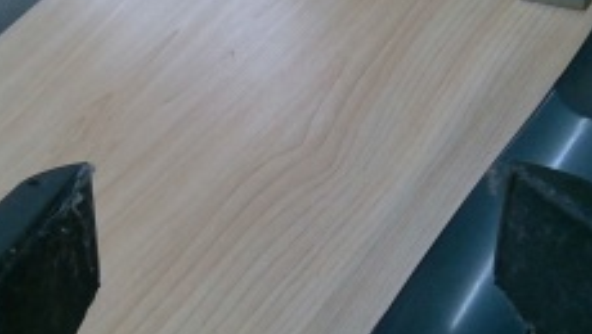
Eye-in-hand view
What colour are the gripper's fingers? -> Black
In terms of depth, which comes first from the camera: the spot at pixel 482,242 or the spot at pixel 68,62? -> spot at pixel 482,242
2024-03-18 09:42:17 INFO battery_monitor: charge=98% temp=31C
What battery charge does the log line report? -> 98%
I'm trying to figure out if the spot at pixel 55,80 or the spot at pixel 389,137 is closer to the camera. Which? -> spot at pixel 389,137
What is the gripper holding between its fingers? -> Nothing
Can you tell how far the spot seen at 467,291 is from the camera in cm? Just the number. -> 15.7
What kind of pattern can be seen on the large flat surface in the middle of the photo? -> It has a wood grain pattern of long, wavy lines.
